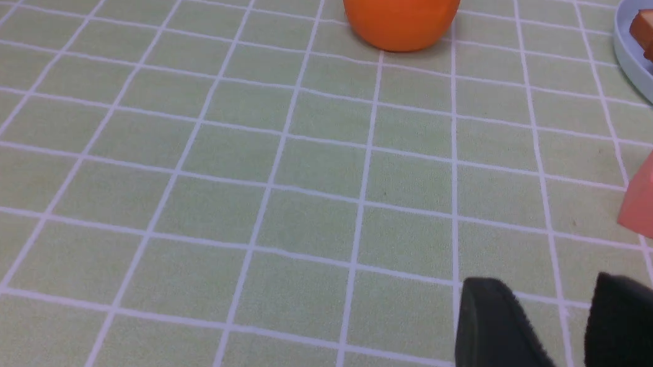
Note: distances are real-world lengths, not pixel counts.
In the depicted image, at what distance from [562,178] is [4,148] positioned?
299 millimetres

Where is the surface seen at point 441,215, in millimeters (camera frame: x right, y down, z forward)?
(59, 16, 287)

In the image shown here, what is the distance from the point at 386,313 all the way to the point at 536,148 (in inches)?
5.76

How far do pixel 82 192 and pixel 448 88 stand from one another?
0.22 m

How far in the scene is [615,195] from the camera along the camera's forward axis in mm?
307

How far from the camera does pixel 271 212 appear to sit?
0.28m

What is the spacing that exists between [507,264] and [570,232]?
4.3 centimetres

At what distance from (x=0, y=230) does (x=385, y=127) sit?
0.20m

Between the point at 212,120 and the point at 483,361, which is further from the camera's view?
the point at 212,120

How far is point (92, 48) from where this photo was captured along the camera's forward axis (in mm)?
348

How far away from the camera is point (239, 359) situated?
0.23 meters

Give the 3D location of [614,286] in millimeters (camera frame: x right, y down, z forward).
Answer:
(55, 20, 108)

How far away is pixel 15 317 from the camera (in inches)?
9.15

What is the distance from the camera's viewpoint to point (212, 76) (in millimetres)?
342

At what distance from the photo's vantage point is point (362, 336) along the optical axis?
24.0 cm

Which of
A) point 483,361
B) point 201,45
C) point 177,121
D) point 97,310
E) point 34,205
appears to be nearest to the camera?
point 483,361

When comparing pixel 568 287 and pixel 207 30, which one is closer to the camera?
pixel 568 287

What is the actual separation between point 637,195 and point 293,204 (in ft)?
0.56

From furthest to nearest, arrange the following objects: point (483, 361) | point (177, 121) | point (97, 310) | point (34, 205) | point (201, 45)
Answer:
1. point (201, 45)
2. point (177, 121)
3. point (34, 205)
4. point (97, 310)
5. point (483, 361)

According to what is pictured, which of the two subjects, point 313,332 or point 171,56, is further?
point 171,56

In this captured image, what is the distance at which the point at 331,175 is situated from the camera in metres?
0.30

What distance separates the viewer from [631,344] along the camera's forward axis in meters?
0.10

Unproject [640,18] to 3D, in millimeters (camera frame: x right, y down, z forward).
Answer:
(219, -115, 389)
